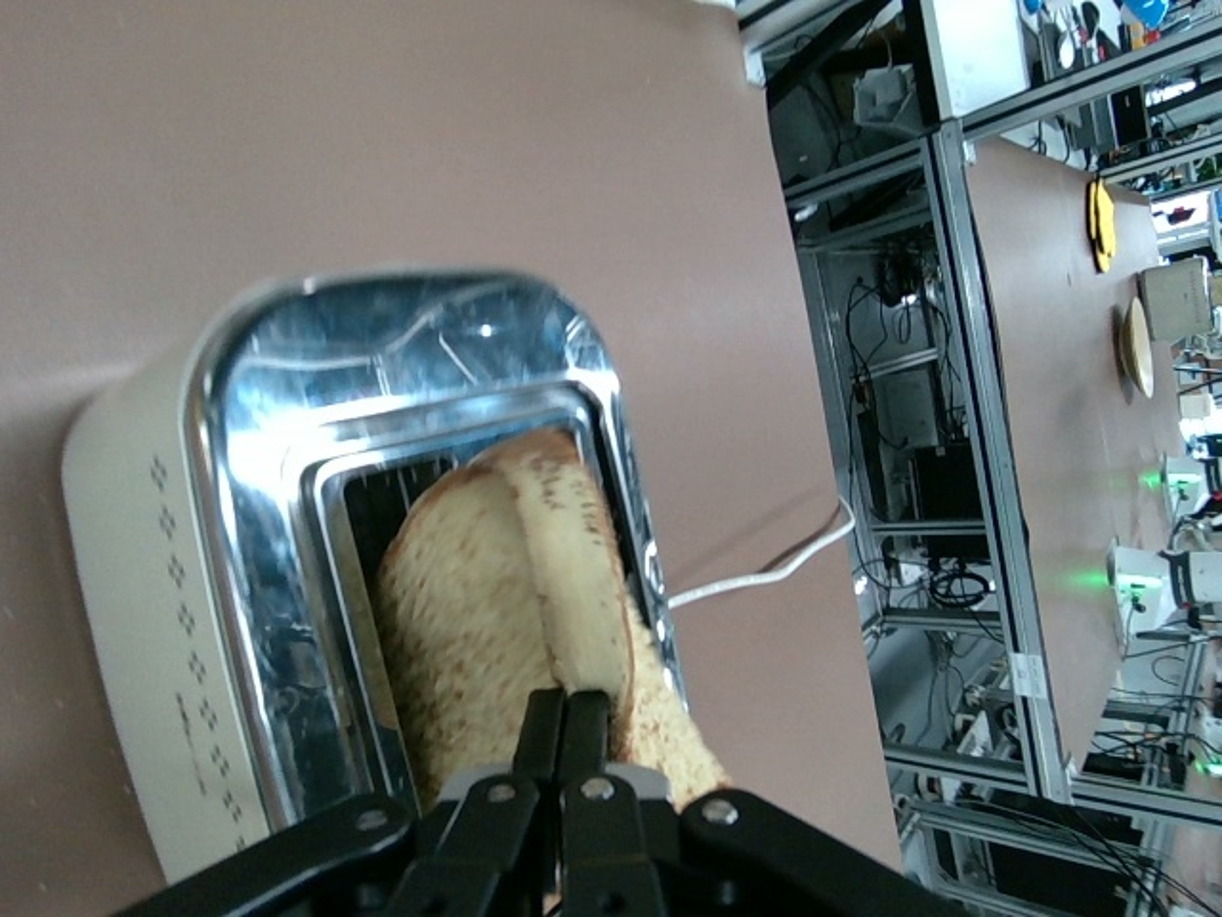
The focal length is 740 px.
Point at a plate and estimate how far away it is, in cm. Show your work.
Location: (1135, 335)
Edge pixels: (1131, 303), (1140, 390)
Apparent span = √((1140 − 1131)² + (390 − 303)²) = 87 px
True span ≈ 23.7 cm
Depth = focal length × true span ÷ apparent span = 740 × 23.7 ÷ 87 = 201.6 cm
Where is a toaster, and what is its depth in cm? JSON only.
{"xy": [243, 478], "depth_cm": 17.9}
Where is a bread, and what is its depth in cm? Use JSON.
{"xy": [503, 602], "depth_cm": 17.5}
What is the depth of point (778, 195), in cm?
72.7
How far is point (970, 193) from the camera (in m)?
1.19
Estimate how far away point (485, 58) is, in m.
0.48
